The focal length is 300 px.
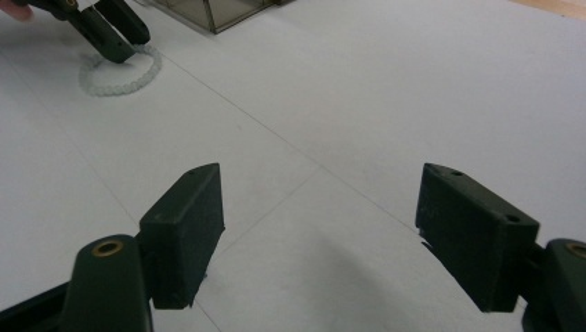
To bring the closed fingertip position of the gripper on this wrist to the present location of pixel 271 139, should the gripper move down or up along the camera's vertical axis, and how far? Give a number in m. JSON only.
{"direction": "up", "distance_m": 0.023}

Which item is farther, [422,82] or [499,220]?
[422,82]

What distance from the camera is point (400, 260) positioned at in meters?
0.14

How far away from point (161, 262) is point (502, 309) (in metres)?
0.08

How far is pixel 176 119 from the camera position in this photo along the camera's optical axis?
19.8 cm

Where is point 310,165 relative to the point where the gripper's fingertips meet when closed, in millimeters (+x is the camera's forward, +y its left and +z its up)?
(62, -1, 7)

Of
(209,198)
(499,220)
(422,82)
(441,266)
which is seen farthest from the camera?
(422,82)

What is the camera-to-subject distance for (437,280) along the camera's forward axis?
0.13 m

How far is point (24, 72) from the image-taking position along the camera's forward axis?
0.23 meters

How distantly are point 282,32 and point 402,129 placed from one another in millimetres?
146

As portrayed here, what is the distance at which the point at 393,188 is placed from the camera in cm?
16.4

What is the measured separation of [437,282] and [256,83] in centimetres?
17.0

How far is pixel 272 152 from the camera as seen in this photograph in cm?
18.0

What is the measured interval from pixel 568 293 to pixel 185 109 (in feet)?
0.67

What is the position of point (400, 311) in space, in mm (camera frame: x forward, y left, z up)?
(126, -45, -62)

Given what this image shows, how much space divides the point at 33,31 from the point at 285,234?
307mm

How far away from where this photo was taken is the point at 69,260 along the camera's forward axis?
5.50 inches

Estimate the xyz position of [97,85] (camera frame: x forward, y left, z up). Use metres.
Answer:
(0.222, 0.145, 0.060)

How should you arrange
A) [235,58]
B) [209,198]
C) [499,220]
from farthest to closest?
[235,58] > [209,198] > [499,220]

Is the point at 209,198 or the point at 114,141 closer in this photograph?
the point at 209,198

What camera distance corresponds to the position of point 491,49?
25.0 cm

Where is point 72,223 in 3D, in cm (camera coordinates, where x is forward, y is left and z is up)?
(15.2, 11.2, -2.9)

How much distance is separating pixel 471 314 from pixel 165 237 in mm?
127

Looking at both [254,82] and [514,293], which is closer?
[514,293]

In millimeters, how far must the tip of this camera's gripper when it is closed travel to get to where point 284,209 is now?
49

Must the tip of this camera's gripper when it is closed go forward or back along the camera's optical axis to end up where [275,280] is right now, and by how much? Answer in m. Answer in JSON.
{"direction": "forward", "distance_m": 0.022}

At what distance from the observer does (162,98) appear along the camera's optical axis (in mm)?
212
